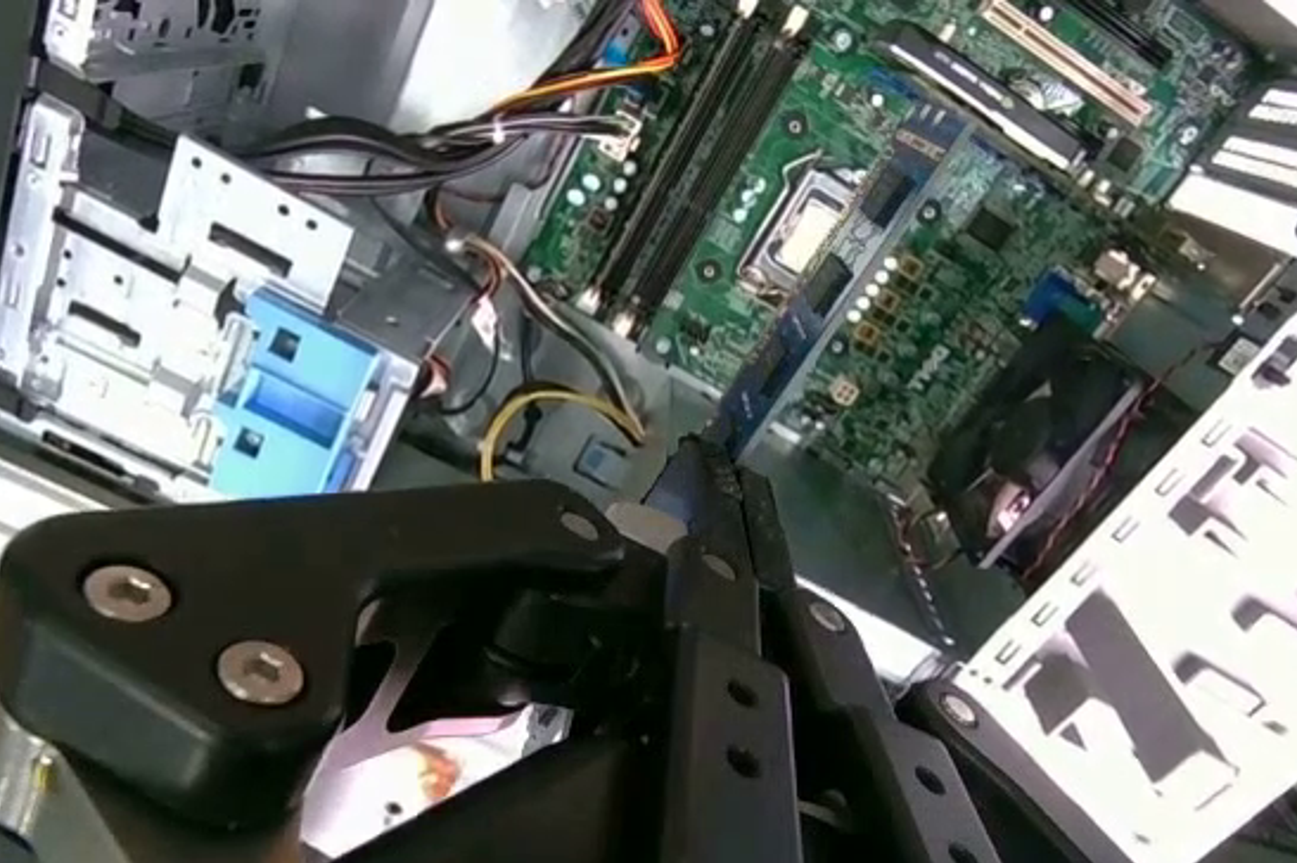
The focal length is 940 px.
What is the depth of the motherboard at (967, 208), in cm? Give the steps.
Physical size ≈ 23.0 cm
Endpoints: (688, 48), (1133, 303)
Size in pixels = √((1133 − 688)² + (303 − 48)²) = 513 px
Distance from the camera = focal length × physical size / size in pixels = 940 × 23.0 / 513 = 42.1 cm
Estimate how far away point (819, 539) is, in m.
0.42
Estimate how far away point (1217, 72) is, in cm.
40.4
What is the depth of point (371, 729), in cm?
10.1
